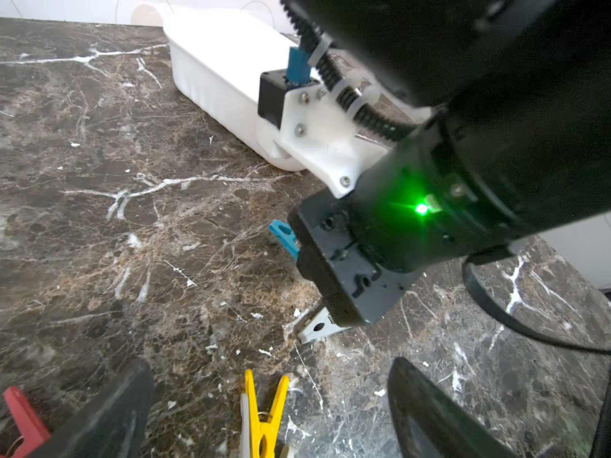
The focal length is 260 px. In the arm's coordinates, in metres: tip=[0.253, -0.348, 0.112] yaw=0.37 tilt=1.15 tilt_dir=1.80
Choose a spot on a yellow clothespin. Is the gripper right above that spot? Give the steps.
Yellow clothespin: pixel (263, 431)
Spot straight below the gripper: (223, 403)
Error right in the image ≈ 0.025 m
Error up in the image ≈ -0.014 m
Image right, in the arm's axes = (cos(yaw), sin(yaw)) = (cos(0.37), sin(0.37)) = (0.932, 0.362)
Image up, in the arm's axes = (-sin(yaw), cos(yaw)) = (-0.362, 0.932)
Move = error right × image right + error up × image up = 0.025 × (0.932, 0.362) + (-0.014) × (-0.362, 0.932) = (0.028, -0.004) m
New position = tip + move = (0.253, -0.348) + (0.028, -0.004) = (0.281, -0.352) m
Distance to move = √(0.028² + (-0.004)²) = 0.028 m
Lined up (within 0.02 m)? 0.028 ≥ 0.02, so no
